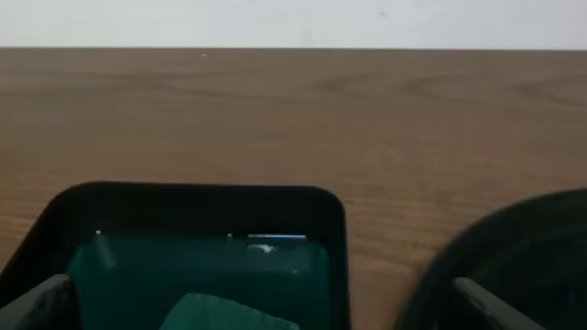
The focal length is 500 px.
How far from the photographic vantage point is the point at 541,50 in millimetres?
582

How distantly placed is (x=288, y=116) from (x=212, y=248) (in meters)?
0.18

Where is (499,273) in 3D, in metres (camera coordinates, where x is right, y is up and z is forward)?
(0.122, -0.064, 0.312)

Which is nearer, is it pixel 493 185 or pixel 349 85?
pixel 493 185

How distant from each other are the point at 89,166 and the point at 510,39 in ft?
1.56

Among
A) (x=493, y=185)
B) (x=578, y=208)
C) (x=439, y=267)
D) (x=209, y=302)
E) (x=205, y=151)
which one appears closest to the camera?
(x=209, y=302)

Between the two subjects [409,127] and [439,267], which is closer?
[439,267]

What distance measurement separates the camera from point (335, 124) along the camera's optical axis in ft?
1.53

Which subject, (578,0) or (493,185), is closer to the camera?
(493,185)

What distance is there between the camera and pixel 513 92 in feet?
1.66

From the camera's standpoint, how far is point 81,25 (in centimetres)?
62.4

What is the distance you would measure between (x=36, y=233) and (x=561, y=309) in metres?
0.31

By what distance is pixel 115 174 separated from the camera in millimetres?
412

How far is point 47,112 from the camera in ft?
1.64

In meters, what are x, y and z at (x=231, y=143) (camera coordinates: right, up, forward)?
(-0.055, 0.019, 0.444)

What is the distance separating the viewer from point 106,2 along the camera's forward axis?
23.70 inches

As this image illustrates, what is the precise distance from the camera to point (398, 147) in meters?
0.43

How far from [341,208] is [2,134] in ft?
1.16

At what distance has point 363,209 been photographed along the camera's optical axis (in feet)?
1.21

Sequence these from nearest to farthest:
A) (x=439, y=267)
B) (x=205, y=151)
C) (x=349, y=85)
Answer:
1. (x=439, y=267)
2. (x=205, y=151)
3. (x=349, y=85)

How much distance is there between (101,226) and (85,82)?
273mm

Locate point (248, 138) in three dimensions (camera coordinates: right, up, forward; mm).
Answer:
(-41, 24, 451)

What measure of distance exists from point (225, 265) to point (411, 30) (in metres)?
0.39
